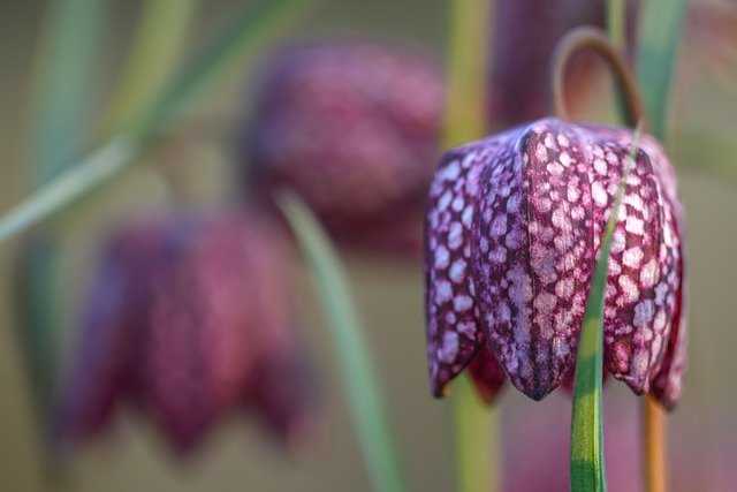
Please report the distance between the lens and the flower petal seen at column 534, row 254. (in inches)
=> 10.5 inches
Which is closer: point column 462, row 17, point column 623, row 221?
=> point column 623, row 221
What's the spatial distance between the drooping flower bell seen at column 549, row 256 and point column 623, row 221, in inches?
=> 0.4 inches
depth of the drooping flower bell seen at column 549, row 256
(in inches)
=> 10.5 inches
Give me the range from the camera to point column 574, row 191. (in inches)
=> 10.6 inches
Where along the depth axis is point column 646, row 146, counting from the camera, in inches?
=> 11.0 inches
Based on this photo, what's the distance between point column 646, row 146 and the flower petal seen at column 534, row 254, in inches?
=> 1.0 inches
